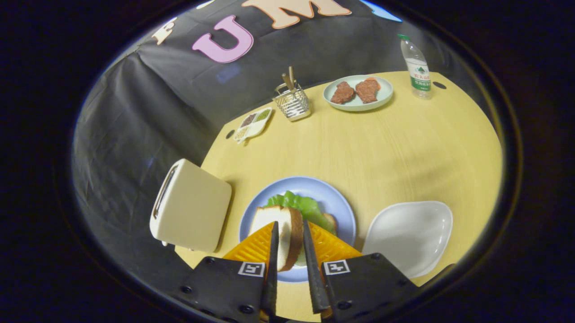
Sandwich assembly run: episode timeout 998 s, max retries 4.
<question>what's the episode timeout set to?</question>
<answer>998 s</answer>
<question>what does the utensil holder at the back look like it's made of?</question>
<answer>metal wire</answer>
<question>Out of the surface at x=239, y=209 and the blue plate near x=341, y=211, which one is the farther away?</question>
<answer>the surface at x=239, y=209</answer>
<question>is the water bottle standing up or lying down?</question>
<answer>standing upright</answer>
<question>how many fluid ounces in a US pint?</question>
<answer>16 fluid ounces</answer>
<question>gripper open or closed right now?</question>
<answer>It's partly closed, with the bread between its fingers.</answer>
